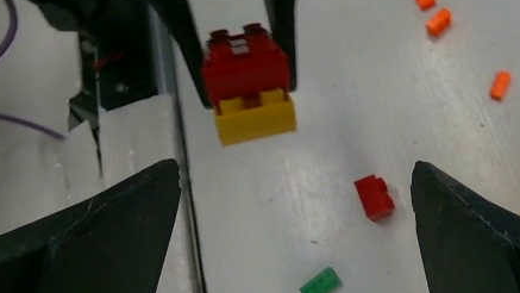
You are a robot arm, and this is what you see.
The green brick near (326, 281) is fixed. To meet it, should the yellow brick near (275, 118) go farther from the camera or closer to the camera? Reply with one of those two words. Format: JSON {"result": "farther"}
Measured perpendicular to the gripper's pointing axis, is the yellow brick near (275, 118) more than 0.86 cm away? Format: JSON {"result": true}
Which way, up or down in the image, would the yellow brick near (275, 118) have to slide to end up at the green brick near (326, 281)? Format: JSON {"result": "down"}
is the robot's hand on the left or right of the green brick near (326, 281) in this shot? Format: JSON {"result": "left"}
